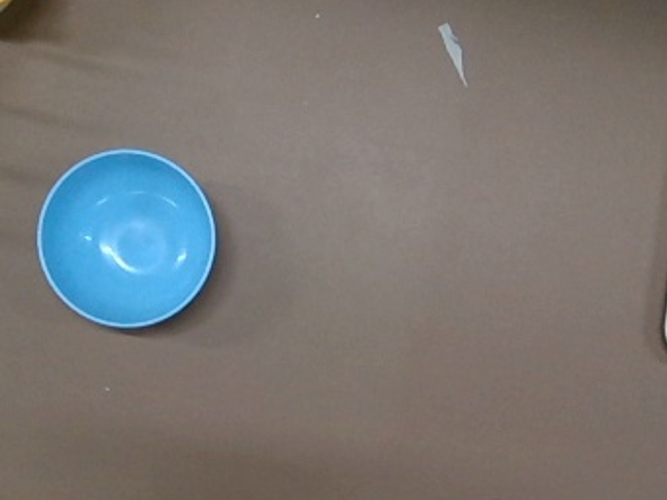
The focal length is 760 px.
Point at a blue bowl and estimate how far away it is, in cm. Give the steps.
Position in the image: (126, 225)
Edges: (38, 239), (214, 239)
Size in the image = 214 - 38 = 176 px
True size ≈ 13.3 cm
Distance = focal length × true size / size in the image = 760 × 13.3 / 176 = 57.4 cm
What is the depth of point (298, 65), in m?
0.621
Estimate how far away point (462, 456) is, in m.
0.631
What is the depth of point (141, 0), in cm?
61.8
